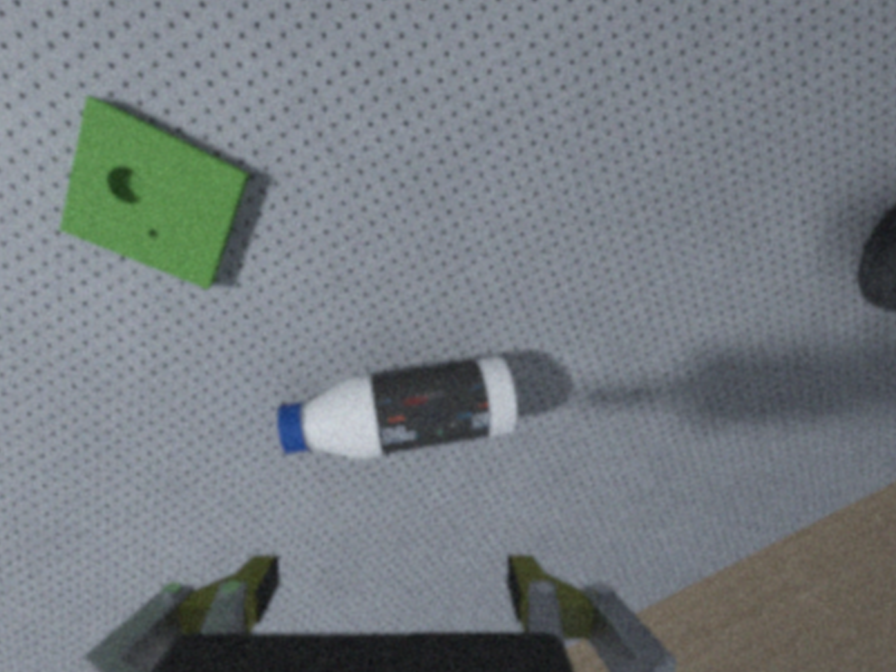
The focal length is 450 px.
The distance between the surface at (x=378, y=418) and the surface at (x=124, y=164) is 17.0 centimetres.
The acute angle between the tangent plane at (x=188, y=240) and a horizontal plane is 0 deg.
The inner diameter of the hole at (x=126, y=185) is 1.6 centimetres.
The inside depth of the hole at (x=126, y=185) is 0.7 centimetres.
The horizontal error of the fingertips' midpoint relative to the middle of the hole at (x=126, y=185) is 14.8 centimetres.
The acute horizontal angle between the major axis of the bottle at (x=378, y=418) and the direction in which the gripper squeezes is 5 deg.
